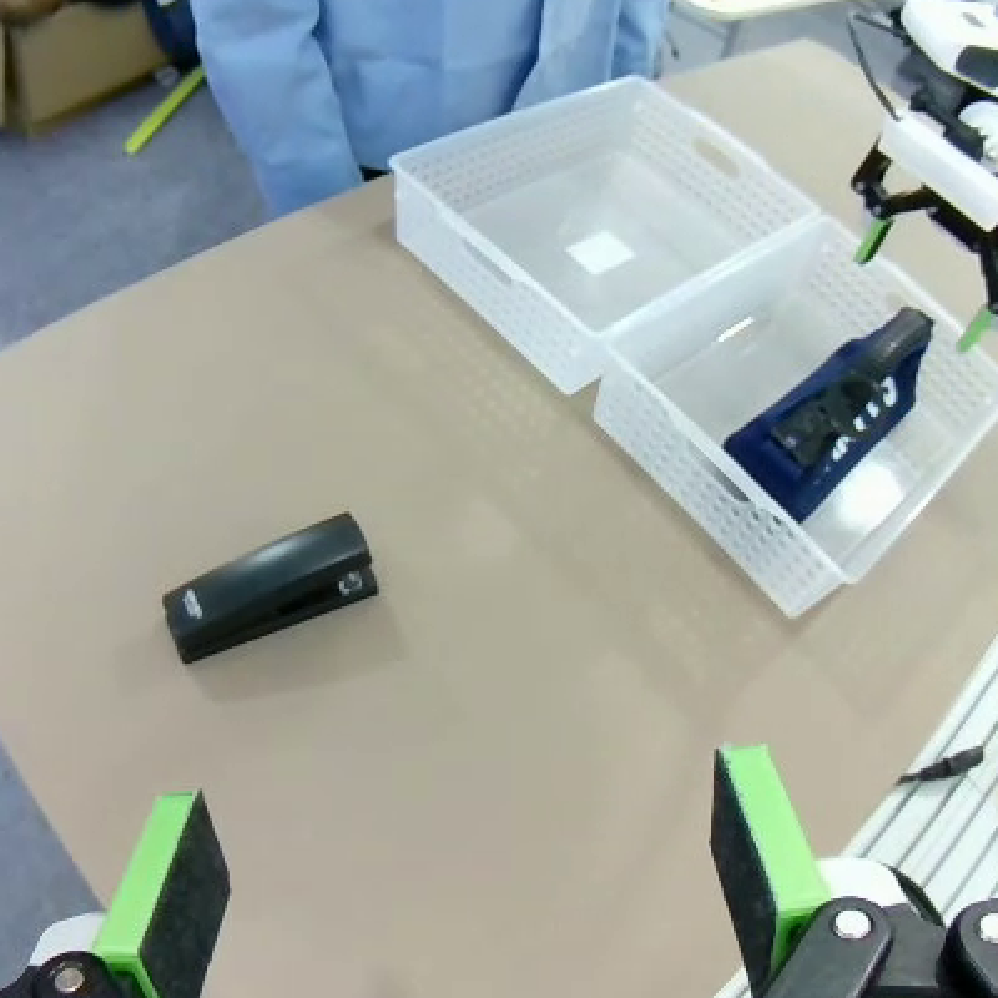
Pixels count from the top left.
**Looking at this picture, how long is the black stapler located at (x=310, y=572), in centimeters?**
11.4 centimeters

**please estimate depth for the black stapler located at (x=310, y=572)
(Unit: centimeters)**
47.9 centimeters

